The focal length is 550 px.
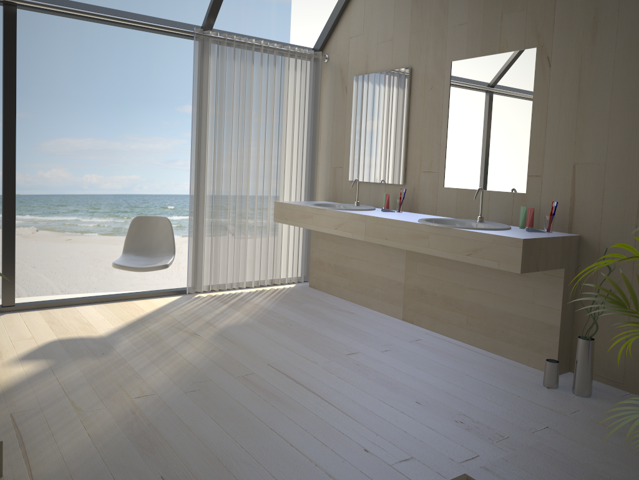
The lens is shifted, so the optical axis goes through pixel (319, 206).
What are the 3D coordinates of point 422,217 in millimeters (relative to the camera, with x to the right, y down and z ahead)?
(699, 71, 3761)

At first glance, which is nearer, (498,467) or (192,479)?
(192,479)

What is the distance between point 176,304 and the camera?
164 inches

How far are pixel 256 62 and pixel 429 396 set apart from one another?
120 inches

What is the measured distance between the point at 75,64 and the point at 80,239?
13.8 ft

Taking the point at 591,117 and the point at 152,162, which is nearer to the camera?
the point at 591,117

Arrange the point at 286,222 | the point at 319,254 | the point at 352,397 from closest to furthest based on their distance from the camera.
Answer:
the point at 352,397 → the point at 286,222 → the point at 319,254

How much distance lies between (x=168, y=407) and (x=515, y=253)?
1.81 m

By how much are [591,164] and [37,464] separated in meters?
2.92

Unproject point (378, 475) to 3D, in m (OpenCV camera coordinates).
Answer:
(0.21, 0.96, 1.96)

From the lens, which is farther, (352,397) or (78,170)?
(78,170)

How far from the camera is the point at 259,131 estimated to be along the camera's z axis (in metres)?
4.61

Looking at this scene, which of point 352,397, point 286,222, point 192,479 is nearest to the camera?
point 192,479

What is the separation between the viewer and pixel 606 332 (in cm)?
294

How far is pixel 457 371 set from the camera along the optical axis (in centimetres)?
303

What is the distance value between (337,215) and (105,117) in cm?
1123

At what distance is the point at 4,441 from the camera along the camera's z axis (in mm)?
2083

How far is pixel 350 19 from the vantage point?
4697 mm

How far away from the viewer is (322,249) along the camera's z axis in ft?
15.8

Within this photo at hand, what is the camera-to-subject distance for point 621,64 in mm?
2871

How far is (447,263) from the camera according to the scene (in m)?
3.66

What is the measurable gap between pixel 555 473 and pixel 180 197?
13237mm

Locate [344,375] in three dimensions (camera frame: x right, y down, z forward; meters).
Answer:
(0.13, 0.88, 2.89)
